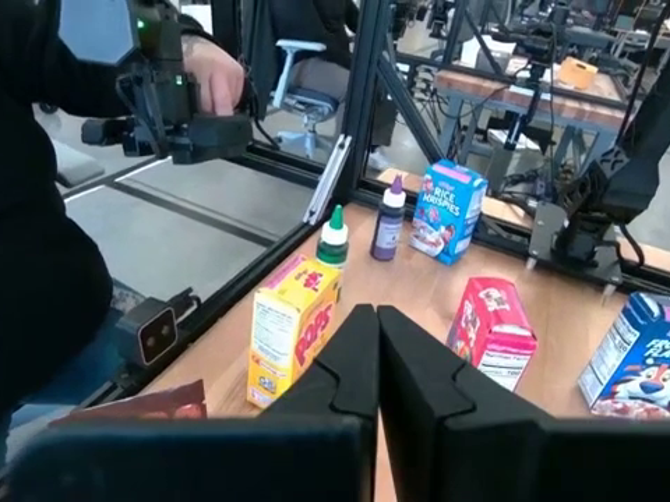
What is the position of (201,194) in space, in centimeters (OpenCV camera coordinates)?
(-70.9, -30.1, 241.1)

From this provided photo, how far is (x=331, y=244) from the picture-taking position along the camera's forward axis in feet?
1.59

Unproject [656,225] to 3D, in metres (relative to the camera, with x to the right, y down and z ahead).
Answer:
(2.021, -0.162, 2.820)

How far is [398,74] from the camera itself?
0.65 m

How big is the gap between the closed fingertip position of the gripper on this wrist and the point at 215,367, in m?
0.36

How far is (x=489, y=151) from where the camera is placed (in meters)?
3.11

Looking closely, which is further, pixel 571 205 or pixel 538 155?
pixel 538 155

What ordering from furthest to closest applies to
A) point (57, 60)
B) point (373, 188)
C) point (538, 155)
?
point (538, 155)
point (373, 188)
point (57, 60)

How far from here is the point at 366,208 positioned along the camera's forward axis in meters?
0.75

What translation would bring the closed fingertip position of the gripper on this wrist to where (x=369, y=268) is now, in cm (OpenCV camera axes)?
(3.5, 0.5, 49.3)

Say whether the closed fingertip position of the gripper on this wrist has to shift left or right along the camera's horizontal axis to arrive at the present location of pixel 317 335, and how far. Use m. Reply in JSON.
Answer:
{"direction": "left", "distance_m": 0.026}

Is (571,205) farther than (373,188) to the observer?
No

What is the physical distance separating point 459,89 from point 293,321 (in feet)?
5.60

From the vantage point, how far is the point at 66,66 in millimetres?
493

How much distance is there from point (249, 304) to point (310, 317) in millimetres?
178

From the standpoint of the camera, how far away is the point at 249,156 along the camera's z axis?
0.82 meters

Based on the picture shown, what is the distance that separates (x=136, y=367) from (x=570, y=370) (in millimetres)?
441

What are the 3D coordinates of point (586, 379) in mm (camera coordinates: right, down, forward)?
(251, 128, 449)

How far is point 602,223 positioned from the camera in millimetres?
618

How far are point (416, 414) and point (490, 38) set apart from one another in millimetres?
2465

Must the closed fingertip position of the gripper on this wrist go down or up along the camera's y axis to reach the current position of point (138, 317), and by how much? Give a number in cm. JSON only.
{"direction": "down", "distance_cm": 3.9}

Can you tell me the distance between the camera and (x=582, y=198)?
1.987ft

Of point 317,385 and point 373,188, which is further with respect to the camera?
point 373,188

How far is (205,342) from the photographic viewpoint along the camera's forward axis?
459mm

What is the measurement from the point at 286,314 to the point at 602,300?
481mm

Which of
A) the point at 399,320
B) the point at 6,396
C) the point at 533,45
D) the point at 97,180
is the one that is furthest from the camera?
the point at 97,180

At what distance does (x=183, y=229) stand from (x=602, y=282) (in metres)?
1.84
